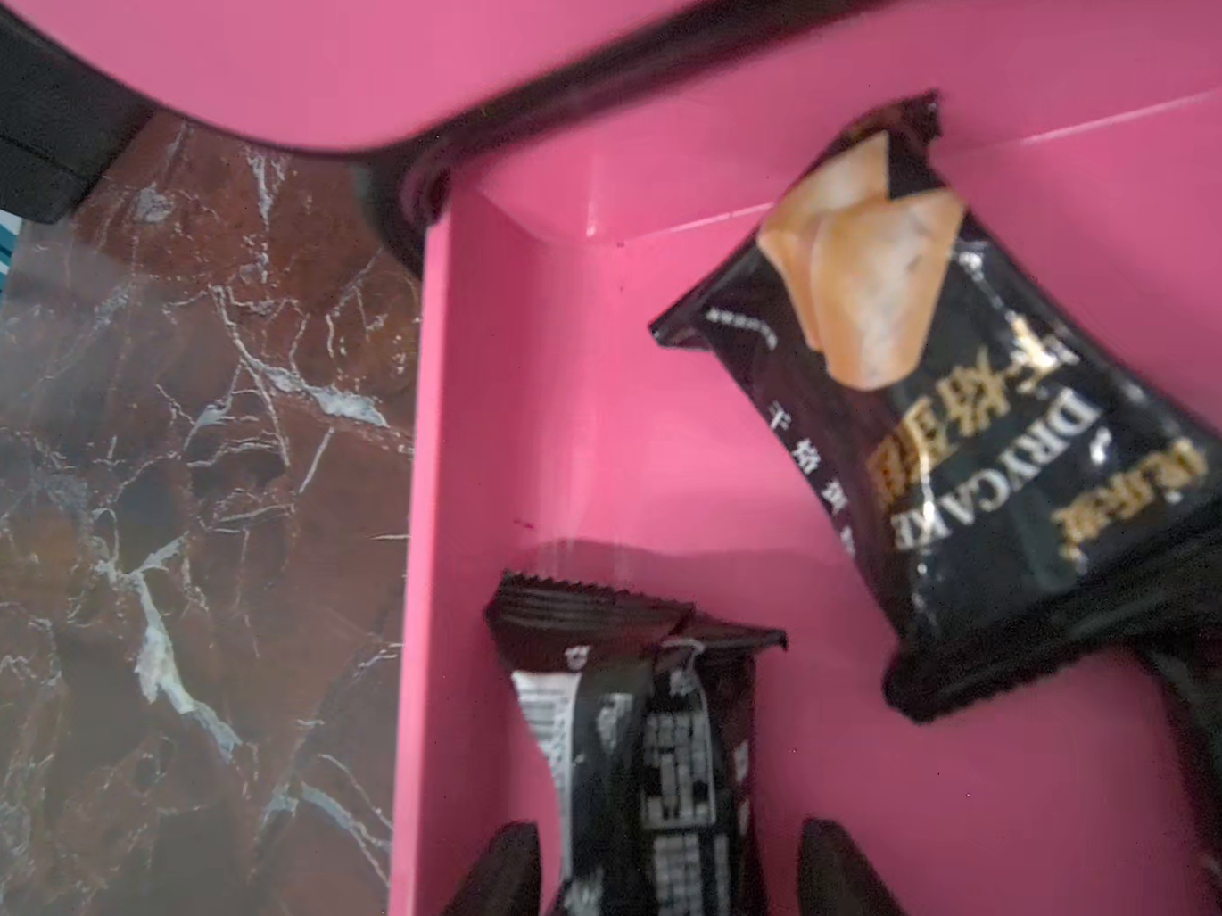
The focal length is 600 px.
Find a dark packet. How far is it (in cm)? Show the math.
Pixel: (1040, 508)
Edges: (754, 234), (1147, 630)
Apparent size = √((1147 − 754)² + (630 − 234)²) = 558 px
True size ≈ 6.8 cm
Distance = focal length × true size / apparent size = 600 × 6.8 / 558 = 7.3 cm
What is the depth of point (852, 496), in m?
0.088
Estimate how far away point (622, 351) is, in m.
0.123
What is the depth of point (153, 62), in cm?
6.9
